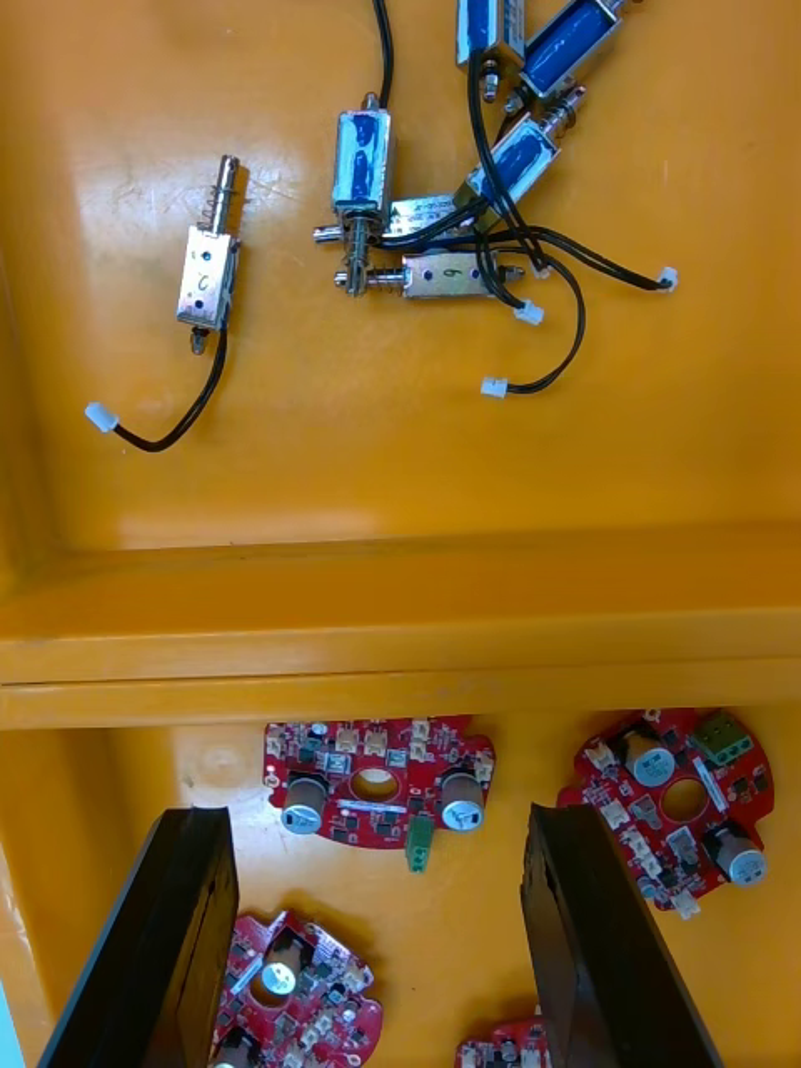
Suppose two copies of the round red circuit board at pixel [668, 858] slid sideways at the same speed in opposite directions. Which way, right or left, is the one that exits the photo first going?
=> right
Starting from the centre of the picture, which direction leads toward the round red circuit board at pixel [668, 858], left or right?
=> right
